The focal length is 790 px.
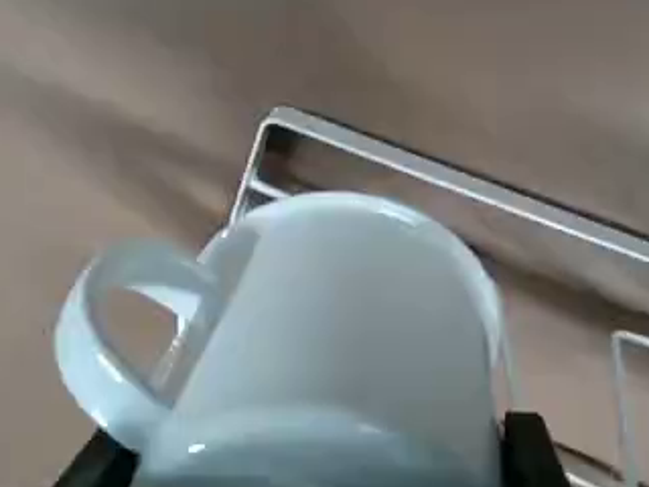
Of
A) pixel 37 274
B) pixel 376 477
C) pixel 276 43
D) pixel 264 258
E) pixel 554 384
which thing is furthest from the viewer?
pixel 37 274

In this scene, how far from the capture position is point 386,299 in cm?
14.5

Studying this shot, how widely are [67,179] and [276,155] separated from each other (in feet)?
0.276

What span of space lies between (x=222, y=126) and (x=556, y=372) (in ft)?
0.511

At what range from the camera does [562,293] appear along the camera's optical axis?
0.933 ft

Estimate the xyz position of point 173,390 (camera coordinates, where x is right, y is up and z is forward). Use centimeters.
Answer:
(-2.5, -2.4, 13.6)

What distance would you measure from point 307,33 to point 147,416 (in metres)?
0.163

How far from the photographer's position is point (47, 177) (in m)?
0.306

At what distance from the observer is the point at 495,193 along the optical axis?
0.271 m

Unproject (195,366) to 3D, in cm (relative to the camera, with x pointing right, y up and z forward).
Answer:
(-2.2, -2.1, 13.9)

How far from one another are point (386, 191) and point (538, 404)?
0.106m

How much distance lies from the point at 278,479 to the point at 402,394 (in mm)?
23

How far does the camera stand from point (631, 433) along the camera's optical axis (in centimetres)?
30.6

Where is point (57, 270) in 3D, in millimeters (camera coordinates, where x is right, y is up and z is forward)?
(-107, -11, 325)

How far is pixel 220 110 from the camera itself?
278mm

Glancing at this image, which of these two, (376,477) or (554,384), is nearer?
(376,477)

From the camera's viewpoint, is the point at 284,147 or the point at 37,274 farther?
the point at 37,274

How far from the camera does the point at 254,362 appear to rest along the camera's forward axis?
13.2 centimetres

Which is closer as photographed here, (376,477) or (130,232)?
(376,477)

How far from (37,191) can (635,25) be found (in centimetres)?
22.6

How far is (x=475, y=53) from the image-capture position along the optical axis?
251mm

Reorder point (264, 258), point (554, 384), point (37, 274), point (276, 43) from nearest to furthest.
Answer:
1. point (264, 258)
2. point (276, 43)
3. point (554, 384)
4. point (37, 274)

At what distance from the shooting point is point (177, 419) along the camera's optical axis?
0.420 ft
